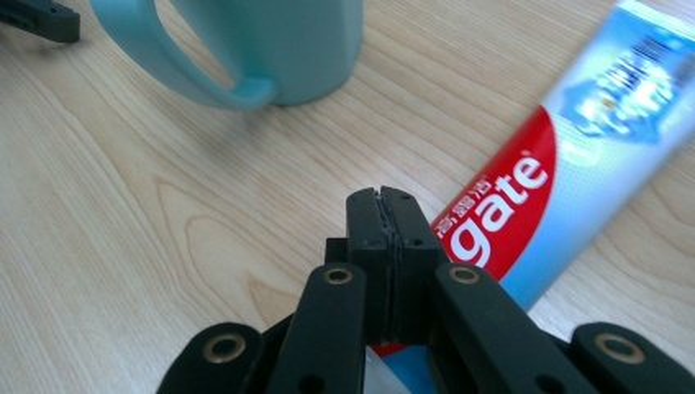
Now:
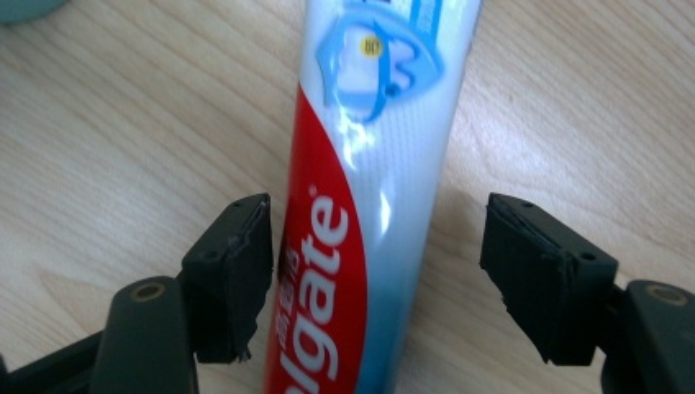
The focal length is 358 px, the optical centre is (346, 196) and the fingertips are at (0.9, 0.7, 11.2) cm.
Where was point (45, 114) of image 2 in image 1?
[291, 159]
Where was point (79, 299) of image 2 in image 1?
[278, 308]
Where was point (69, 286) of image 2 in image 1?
[273, 296]
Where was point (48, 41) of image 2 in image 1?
[307, 116]
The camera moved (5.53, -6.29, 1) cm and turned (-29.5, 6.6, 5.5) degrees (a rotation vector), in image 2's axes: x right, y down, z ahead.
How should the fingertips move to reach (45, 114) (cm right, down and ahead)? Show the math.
In image 1: (291, 159)
Lens distortion: small
With the camera's turn undone = (291, 159) rotated by (29.5, -6.6, -5.5) degrees = (215, -53)
Shift in x = 215 − 45 = 170 px
Pixels from centre = 215 − 346 = -131 px
Depth = (focal length × move right − pixels from centre × move ahead) ÷ shift = (358 × 5.53 − (-131) × 1) ÷ 170 = (1979.74 − (-131)) ÷ 170 = 2110.74 ÷ 170 = 12.4 cm
Right of the camera ≈ -10.6 cm
Down from the camera ≈ -2.9 cm
From the fingertips = (right, down, depth) − fingertips = (-10.6, -2.9, 12.4) − (0.9, 0.7, 11.2) = (-11.5, -3.6, 1.2) cm
Would the fingertips close on that exact spot? no
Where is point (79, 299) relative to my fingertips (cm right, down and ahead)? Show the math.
In image 1: (278, 308)
Lens distortion: small
With the camera's turn undone = (278, 308) rotated by (29.5, -6.6, -5.5) degrees = (238, 128)
Shift in y = 128 − 299 = -171 px
Pixels from centre = 128 − 196 = -68 px
Depth = (focal length × move down − pixels from centre × move ahead) ÷ shift = (358 × (-6.29) − (-68) × 1) ÷ (-171) = (-2251.82 − (-68)) ÷ (-171) = -2183.82 ÷ (-171) = 12.8 cm
Right of the camera = (x − centre x) × depth ÷ focal length = (79 − 346) × 12.8 ÷ 358 = -9.5 cm
Down from the camera = (y − centre y) × depth ÷ focal length = (299 − 196) × 12.8 ÷ 358 = 3.7 cm
From the fingertips = (right, down, depth) − fingertips = (-9.5, 3.7, 12.8) − (0.9, 0.7, 11.2) = (-10.4, 3.0, 1.6) cm
Would the fingertips close on that exact spot? no
